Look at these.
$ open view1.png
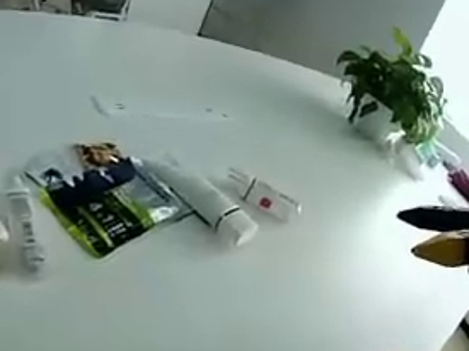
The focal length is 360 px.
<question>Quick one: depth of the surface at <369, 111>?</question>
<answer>1.067 metres.</answer>
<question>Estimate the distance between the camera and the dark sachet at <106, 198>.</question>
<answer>0.402 metres.</answer>
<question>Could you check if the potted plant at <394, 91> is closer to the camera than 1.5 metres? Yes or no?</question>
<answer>Yes.</answer>
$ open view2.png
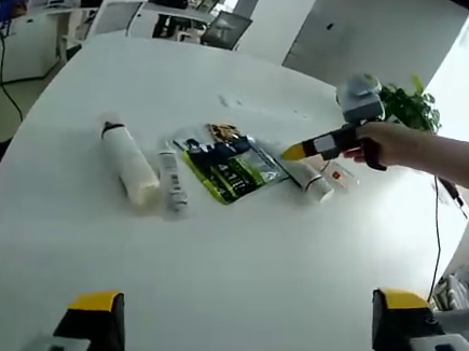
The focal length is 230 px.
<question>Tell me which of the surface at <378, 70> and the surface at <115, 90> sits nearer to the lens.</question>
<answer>The surface at <115, 90>.</answer>
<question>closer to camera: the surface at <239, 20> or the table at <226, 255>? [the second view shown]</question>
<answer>The table at <226, 255>.</answer>
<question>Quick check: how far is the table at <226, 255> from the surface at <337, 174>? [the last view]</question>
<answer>0.309 metres.</answer>
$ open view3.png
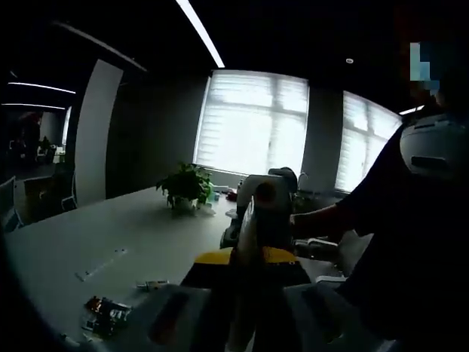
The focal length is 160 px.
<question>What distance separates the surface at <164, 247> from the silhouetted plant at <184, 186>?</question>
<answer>0.484 metres.</answer>
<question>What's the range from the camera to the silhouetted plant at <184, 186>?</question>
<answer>1.054 metres.</answer>
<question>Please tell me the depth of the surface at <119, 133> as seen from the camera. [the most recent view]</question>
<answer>2.818 metres.</answer>
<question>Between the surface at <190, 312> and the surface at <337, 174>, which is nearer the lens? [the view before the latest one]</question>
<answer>The surface at <190, 312>.</answer>
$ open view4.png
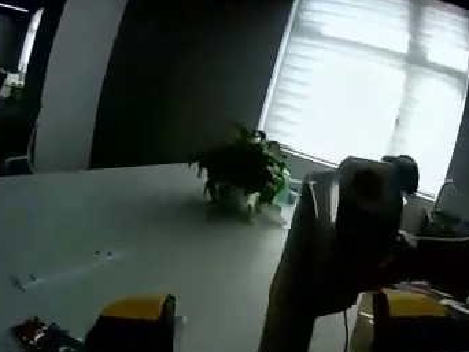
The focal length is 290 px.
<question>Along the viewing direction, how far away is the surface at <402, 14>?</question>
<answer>2.000 metres.</answer>
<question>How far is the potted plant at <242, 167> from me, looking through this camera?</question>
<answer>1.126 metres.</answer>
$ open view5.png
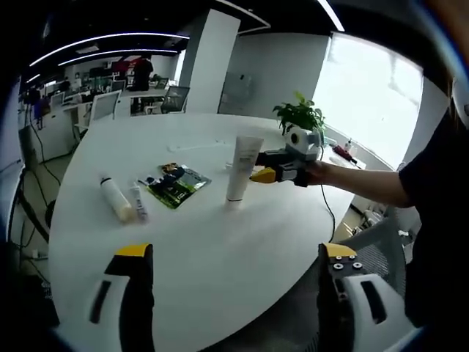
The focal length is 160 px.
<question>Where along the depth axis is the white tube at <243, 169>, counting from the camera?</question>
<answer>0.318 metres.</answer>
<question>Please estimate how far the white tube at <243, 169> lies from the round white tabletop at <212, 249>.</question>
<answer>0.175 metres.</answer>
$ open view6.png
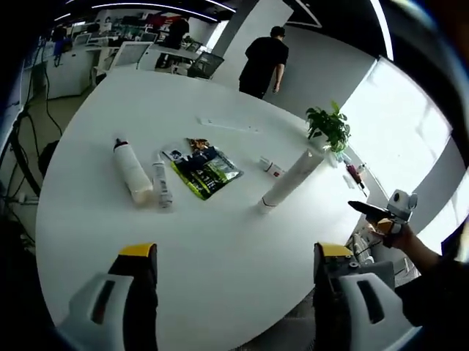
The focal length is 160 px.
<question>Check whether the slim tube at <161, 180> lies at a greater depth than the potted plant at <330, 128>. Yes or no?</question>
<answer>No.</answer>
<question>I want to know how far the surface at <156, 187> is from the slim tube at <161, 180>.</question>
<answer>0.015 metres.</answer>
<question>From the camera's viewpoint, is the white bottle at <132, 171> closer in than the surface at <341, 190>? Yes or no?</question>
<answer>Yes.</answer>
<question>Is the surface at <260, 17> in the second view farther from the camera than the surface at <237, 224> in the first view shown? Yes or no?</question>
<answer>Yes.</answer>
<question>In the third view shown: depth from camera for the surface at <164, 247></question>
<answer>0.646 metres.</answer>
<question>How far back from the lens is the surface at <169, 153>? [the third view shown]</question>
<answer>2.681 metres.</answer>
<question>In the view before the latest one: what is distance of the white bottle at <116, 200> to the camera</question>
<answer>0.260 metres.</answer>
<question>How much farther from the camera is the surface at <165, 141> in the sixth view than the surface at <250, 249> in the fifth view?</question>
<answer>0.060 metres.</answer>
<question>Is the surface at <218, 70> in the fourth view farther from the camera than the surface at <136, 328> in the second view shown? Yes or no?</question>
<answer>Yes.</answer>
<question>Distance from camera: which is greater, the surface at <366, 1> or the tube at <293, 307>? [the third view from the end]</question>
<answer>The surface at <366, 1>.</answer>
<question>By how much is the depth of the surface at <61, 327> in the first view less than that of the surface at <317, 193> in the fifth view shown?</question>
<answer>0.289 metres.</answer>
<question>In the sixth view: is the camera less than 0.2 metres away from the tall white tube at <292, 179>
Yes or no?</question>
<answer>No.</answer>
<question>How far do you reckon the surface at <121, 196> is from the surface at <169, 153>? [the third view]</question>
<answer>1.698 metres.</answer>
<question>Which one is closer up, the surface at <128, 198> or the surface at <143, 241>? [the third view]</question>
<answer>The surface at <143, 241>.</answer>
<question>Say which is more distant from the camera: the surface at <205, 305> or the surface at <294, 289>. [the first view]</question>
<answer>The surface at <294, 289>.</answer>
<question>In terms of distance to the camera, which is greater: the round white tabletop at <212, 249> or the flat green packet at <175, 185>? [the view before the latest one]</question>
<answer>The flat green packet.</answer>
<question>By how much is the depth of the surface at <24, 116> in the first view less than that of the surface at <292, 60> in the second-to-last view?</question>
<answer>1.712 metres.</answer>
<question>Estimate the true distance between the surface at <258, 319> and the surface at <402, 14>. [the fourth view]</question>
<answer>2.707 metres.</answer>
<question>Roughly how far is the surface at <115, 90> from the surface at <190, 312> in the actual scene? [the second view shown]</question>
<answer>0.459 metres.</answer>
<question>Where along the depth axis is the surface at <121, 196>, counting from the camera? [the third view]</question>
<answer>1.092 metres.</answer>
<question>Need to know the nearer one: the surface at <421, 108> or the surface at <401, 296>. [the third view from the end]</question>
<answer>The surface at <401, 296>.</answer>
